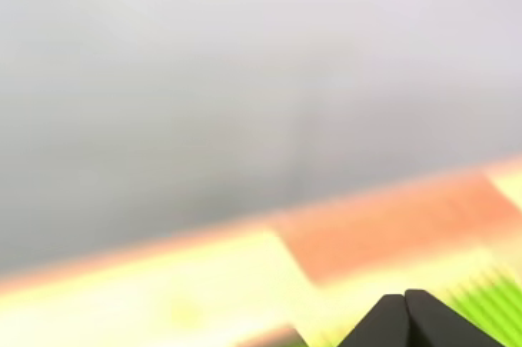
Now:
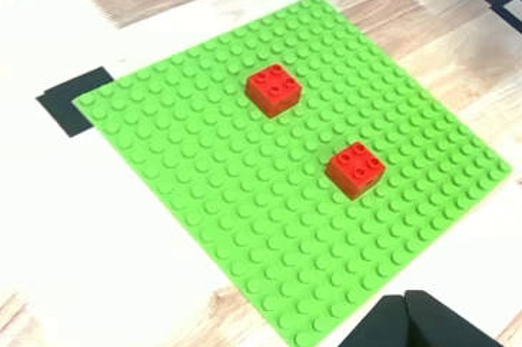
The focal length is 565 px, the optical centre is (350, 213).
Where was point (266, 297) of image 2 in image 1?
out of view
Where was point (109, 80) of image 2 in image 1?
[298, 340]
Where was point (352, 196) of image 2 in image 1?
out of view
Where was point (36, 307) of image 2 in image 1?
out of view
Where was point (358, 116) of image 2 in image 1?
out of view
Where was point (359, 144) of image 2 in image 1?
out of view
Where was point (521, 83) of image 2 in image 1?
out of view
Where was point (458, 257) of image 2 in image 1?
out of view
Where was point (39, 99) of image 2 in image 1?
out of view
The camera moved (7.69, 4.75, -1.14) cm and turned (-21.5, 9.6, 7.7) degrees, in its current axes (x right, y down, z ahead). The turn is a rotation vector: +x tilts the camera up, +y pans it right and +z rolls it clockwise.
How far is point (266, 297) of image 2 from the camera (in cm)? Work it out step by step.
In image 1: out of view, so can't triangulate
Depth by eye: about 36.9 cm
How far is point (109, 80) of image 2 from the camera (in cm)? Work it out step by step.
In image 1: (298, 340)
Lens distortion: small
With the camera's turn undone = (298, 340) rotated by (21.5, -9.6, -7.7) degrees = (204, 138)
Shift in x = 204 - 109 = 95 px
Pixels from centre = 204 - 350 = -146 px
Depth = (focal length * move right - pixels from centre * move ahead) / shift = (565 * 7.69 - (-146) * (-1.14)) / 95 = (4344.85 - 166.44) / 95 = 4178.41 / 95 = 44.0 cm
